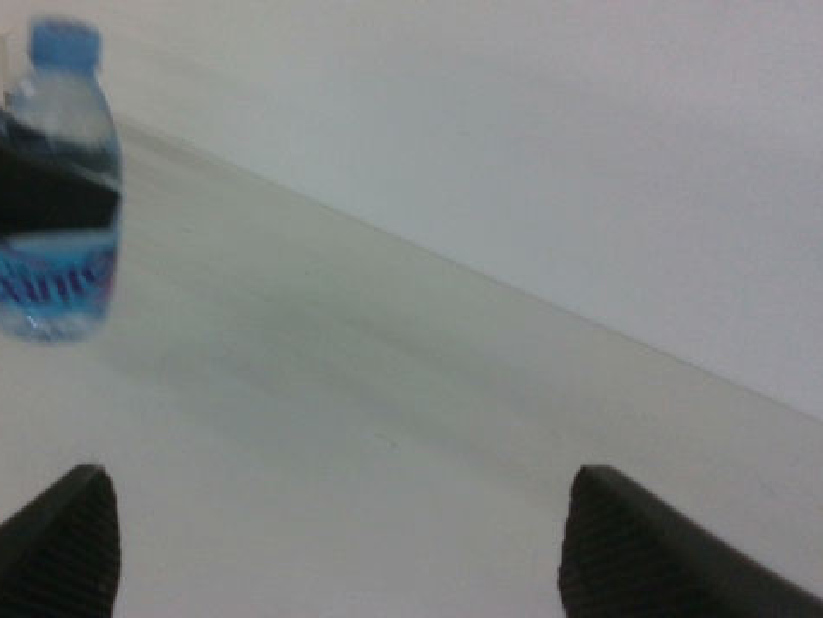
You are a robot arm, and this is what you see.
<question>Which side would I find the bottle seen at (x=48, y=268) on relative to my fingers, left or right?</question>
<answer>left</answer>
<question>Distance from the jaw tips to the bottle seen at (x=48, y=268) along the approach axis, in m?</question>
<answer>0.247 meters</answer>
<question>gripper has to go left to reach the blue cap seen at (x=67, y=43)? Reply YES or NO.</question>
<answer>YES</answer>
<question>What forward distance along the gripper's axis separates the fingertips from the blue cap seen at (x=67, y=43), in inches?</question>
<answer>9.9 inches</answer>
